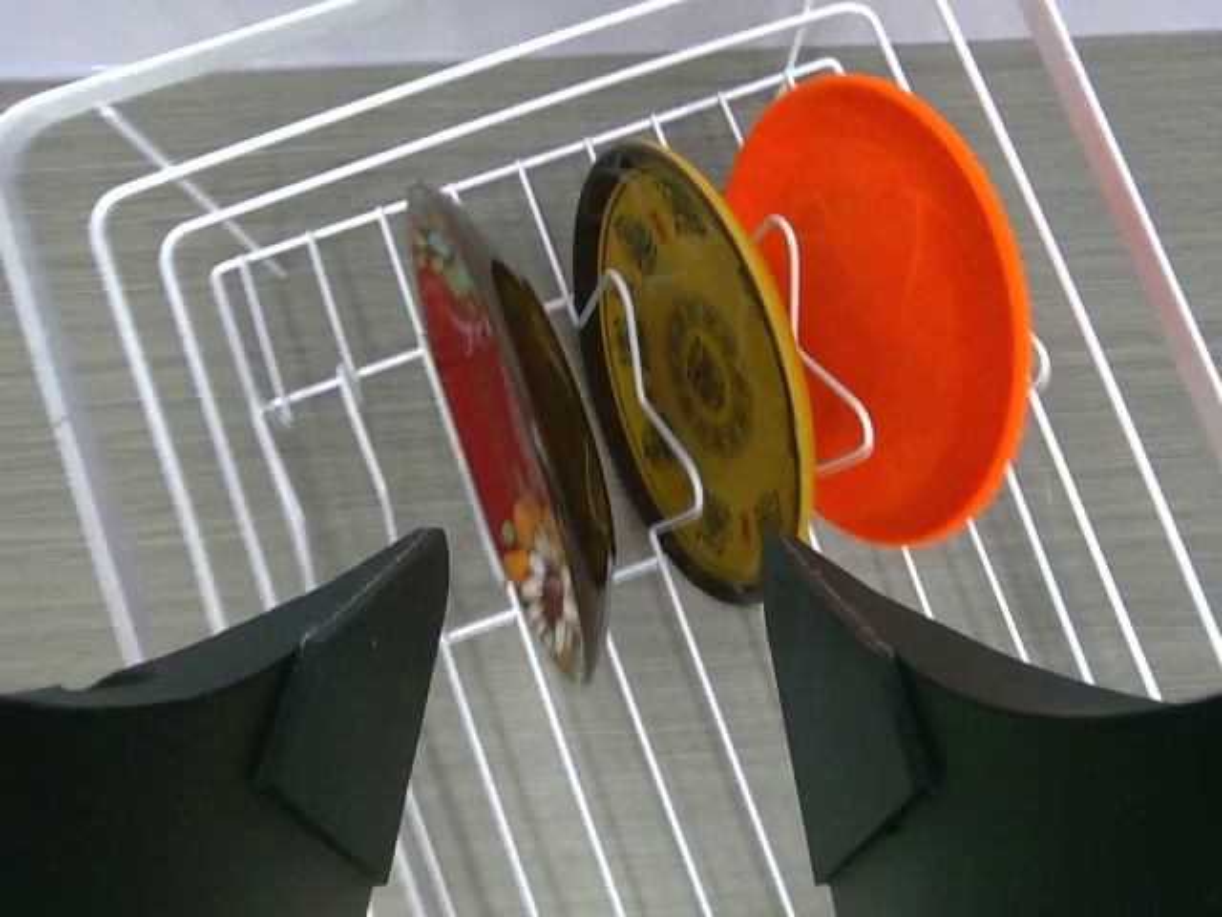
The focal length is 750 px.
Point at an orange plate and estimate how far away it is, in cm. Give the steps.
Position in the image: (913, 287)
Edges: (830, 76), (959, 526)
Span in the image = √((959 - 830)² + (526 - 76)²) = 468 px
True span ≈ 13.2 cm
Depth = focal length × true span / span in the image = 750 × 13.2 / 468 = 21.2 cm
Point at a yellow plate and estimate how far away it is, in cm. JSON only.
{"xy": [718, 352], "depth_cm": 22.3}
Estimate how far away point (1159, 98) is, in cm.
33.3
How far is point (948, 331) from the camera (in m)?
0.20
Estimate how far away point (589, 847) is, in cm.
30.3
